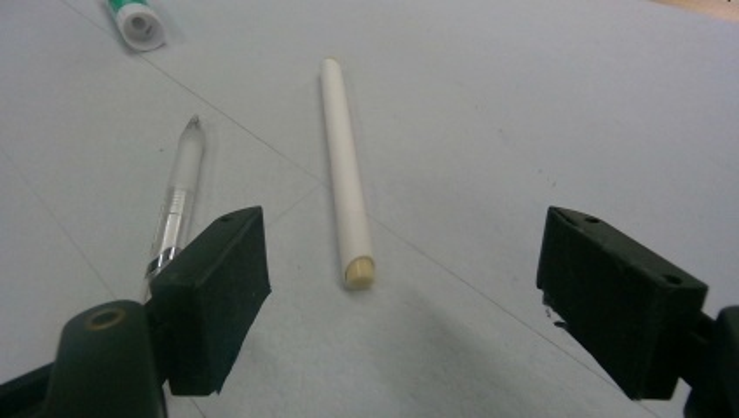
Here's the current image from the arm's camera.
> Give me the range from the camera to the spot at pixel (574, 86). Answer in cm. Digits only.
22
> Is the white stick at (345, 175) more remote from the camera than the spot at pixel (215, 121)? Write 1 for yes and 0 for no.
0
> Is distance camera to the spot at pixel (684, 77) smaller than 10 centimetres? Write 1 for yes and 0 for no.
0
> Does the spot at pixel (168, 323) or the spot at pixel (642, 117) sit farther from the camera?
spot at pixel (642, 117)
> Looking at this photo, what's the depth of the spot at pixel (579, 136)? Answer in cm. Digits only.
20
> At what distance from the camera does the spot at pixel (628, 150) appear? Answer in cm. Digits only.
19
